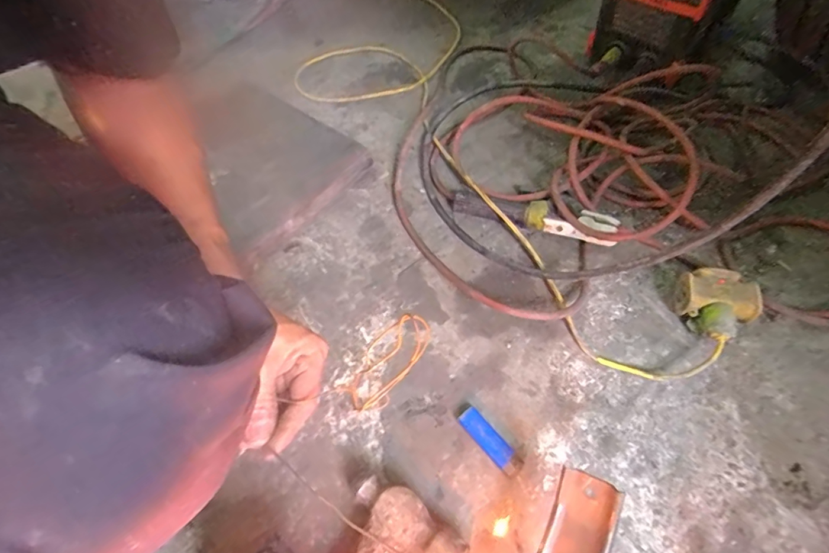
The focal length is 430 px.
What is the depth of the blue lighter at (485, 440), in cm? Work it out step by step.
Opposite edges: (458, 406), (518, 471)
Actual size ≈ 9.5 cm
Size in pixels = sqrt((518 - 458)^2 + (471 - 406)^2) = 88 px
Distance = focal length * actual size / size in pixels = 430 * 9.5 / 88 = 46.4 cm
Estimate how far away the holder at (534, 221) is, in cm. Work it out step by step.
Opposite edges: (451, 207), (617, 243)
Actual size ≈ 23.6 cm
Size in pixels = sqrt((617 - 451)^2 + (243 - 207)^2) = 170 px
Distance = focal length * actual size / size in pixels = 430 * 23.6 / 170 = 59.7 cm
